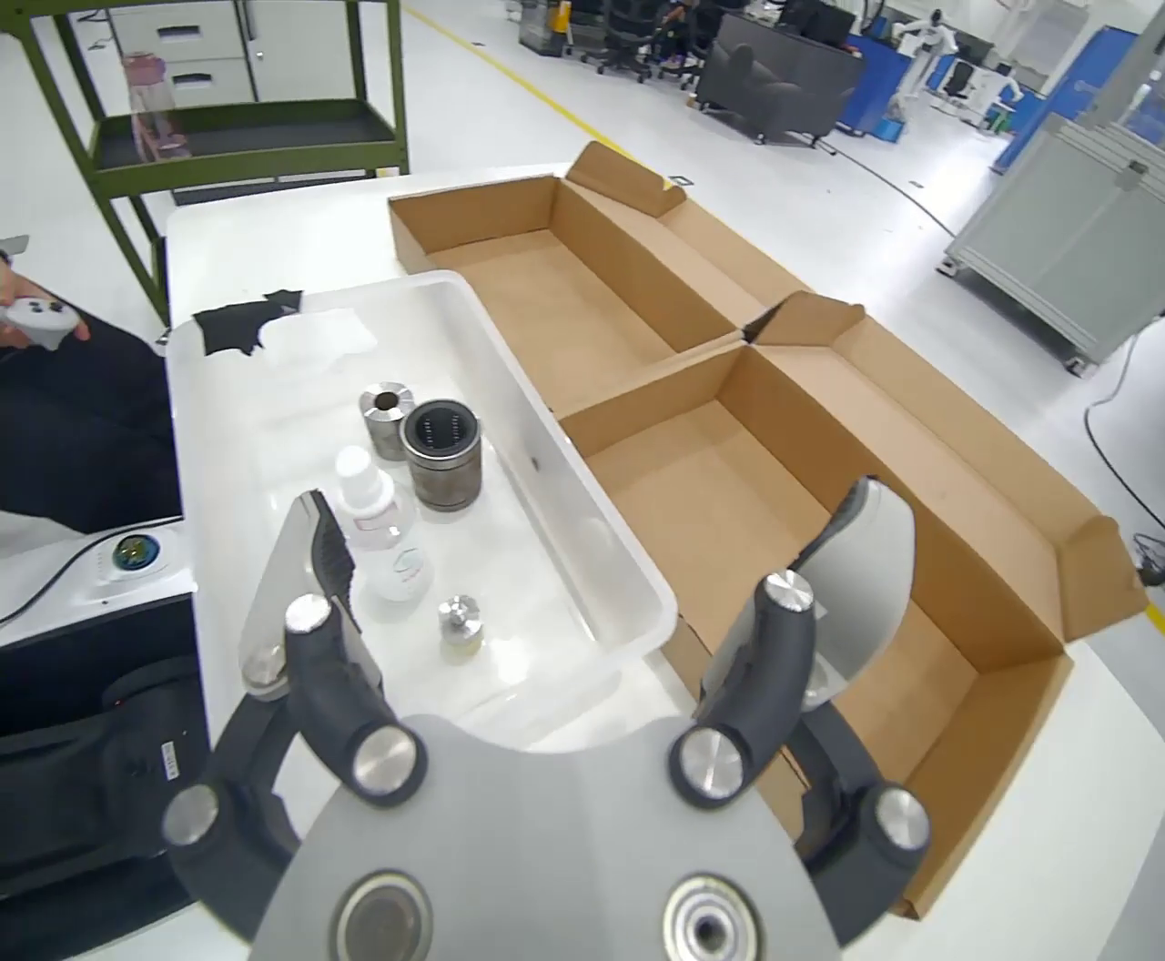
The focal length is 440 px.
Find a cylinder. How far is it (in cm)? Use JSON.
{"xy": [442, 431], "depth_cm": 30.8}
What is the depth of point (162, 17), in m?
1.103
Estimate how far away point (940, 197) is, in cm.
280.7
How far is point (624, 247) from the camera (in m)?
0.477
